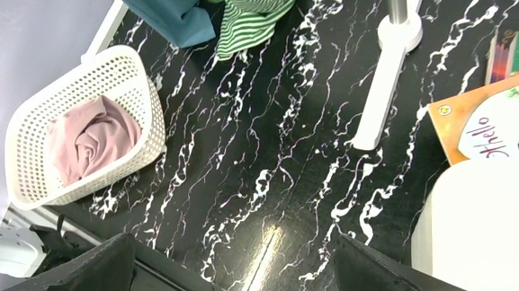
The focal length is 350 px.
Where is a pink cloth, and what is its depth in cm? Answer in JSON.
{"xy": [92, 140], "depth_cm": 63.2}
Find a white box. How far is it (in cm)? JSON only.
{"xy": [474, 231], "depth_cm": 20.9}
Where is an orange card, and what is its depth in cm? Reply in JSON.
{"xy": [483, 127], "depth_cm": 40.4}
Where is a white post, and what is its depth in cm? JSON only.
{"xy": [397, 15], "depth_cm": 46.7}
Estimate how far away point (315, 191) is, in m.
0.530
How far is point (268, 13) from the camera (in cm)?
59.0
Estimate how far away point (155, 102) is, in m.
0.630
